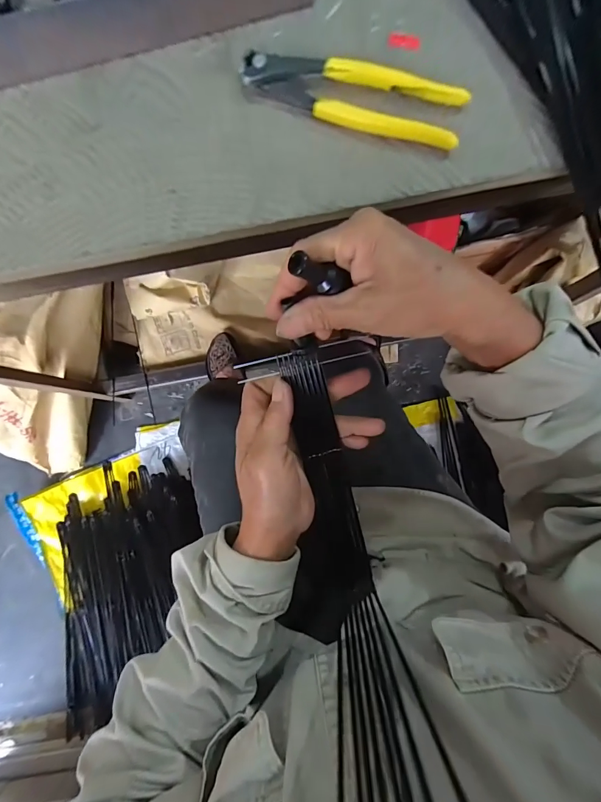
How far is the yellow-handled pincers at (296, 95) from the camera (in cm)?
28.4
